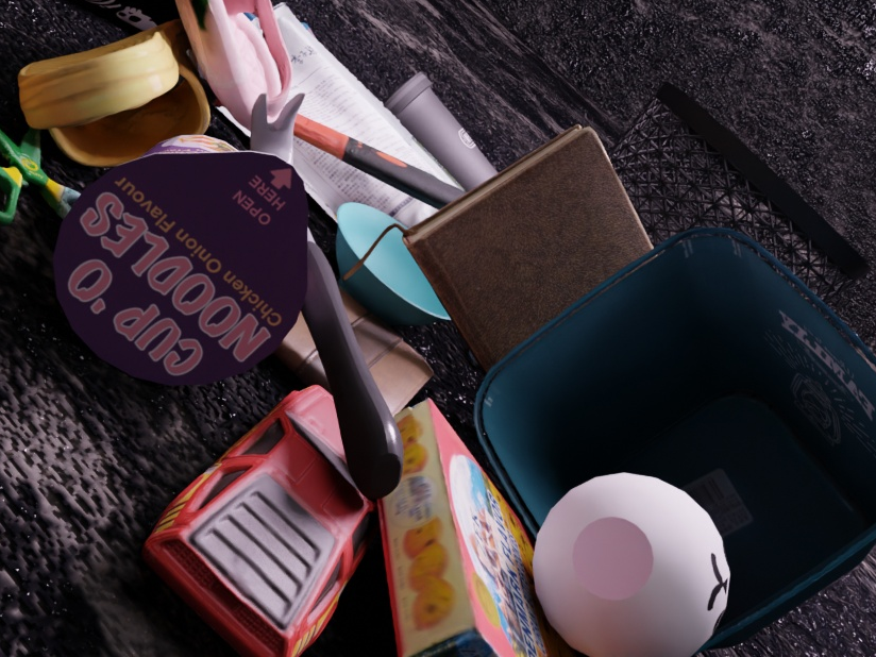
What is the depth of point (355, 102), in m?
0.828
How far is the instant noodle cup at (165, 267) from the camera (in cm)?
52.9
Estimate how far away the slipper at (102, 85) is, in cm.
59.9
